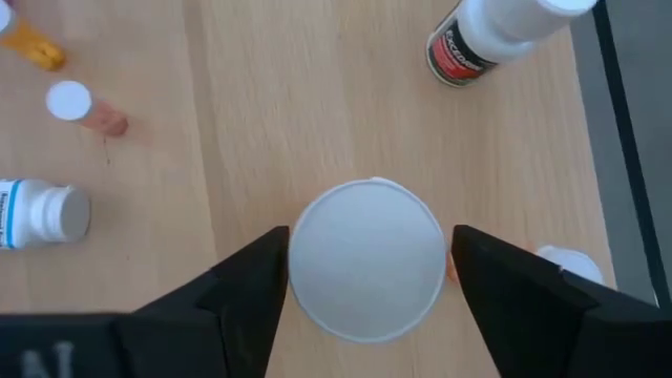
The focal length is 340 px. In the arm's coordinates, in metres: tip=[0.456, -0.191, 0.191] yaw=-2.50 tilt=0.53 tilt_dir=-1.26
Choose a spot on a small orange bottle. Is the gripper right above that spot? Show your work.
Small orange bottle: pixel (22, 38)
Where the gripper would land: (366, 247)
Gap right in the image ≈ -0.201 m
Gap up in the image ≈ 0.137 m
Image right, in the arm's axes = (cos(yaw), sin(yaw)) = (cos(-2.50), sin(-2.50)) = (-0.801, -0.598)
Image up, in the arm's axes = (-sin(yaw), cos(yaw)) = (0.598, -0.801)
Move = gap right · image right + gap up · image up = -0.201 · (-0.801, -0.598) + 0.137 · (0.598, -0.801) = (0.243, 0.010) m
Target = tip + move = (0.456, -0.191) + (0.243, 0.010) = (0.699, -0.181) m
Distance to move = √(0.243² + 0.010²) = 0.243 m
Lined up (within 0.02 m)? 0.243 ≥ 0.02, so no
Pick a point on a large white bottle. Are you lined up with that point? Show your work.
Large white bottle: pixel (45, 210)
Where the gripper would land: (366, 247)
Gap right in the image ≈ -0.183 m
Gap up in the image ≈ 0.021 m
Image right, in the arm's axes = (cos(yaw), sin(yaw)) = (cos(-2.50), sin(-2.50)) = (-0.801, -0.598)
Image up, in the arm's axes = (-sin(yaw), cos(yaw)) = (0.598, -0.801)
Move = gap right · image right + gap up · image up = -0.183 · (-0.801, -0.598) + 0.021 · (0.598, -0.801) = (0.159, 0.093) m
Target = tip + move = (0.456, -0.191) + (0.159, 0.093) = (0.615, -0.098) m
Distance to move = √(0.159² + 0.093²) = 0.184 m
Lined up (within 0.02 m)? 0.184 ≥ 0.02, so no
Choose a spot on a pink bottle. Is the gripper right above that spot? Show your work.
Pink bottle: pixel (74, 105)
Where the gripper would land: (366, 247)
Gap right in the image ≈ -0.158 m
Gap up in the image ≈ 0.086 m
Image right, in the arm's axes = (cos(yaw), sin(yaw)) = (cos(-2.50), sin(-2.50)) = (-0.801, -0.598)
Image up, in the arm's axes = (-sin(yaw), cos(yaw)) = (0.598, -0.801)
Move = gap right · image right + gap up · image up = -0.158 · (-0.801, -0.598) + 0.086 · (0.598, -0.801) = (0.178, 0.026) m
Target = tip + move = (0.456, -0.191) + (0.178, 0.026) = (0.634, -0.165) m
Distance to move = √(0.178² + 0.026²) = 0.180 m
Lined up (within 0.02 m)? 0.180 ≥ 0.02, so no
